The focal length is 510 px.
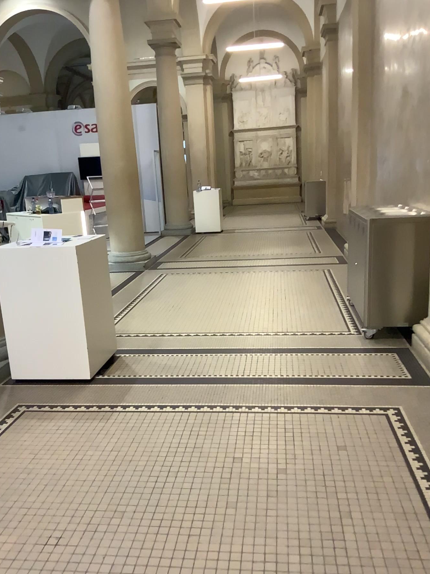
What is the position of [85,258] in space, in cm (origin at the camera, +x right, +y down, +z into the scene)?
(-91, -20, 360)

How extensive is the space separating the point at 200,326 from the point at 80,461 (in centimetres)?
227

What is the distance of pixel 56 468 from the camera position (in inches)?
103

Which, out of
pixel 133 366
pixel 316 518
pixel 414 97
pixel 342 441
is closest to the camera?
pixel 316 518

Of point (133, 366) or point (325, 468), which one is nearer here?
point (325, 468)

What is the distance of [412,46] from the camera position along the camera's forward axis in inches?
173

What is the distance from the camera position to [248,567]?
192 cm

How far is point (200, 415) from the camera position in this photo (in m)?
3.13

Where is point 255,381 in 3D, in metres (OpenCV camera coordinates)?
(0.29, 0.66, 3.57)

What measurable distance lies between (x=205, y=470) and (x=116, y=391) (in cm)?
119

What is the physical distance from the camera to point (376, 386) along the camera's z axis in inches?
133

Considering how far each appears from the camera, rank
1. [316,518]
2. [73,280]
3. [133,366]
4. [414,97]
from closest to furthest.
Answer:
[316,518]
[73,280]
[133,366]
[414,97]

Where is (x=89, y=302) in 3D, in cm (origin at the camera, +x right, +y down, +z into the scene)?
(-90, 11, 366)

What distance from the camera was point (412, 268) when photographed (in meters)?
4.05

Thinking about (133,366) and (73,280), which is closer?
(73,280)

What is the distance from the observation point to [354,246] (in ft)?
14.0

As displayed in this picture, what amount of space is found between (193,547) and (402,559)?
2.61ft

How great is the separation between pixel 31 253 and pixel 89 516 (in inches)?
76.0

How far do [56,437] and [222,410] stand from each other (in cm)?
99

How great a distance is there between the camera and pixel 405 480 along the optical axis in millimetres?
2363

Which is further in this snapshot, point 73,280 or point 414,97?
point 414,97

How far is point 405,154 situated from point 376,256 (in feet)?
4.43

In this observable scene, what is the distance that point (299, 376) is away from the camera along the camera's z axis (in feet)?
11.9
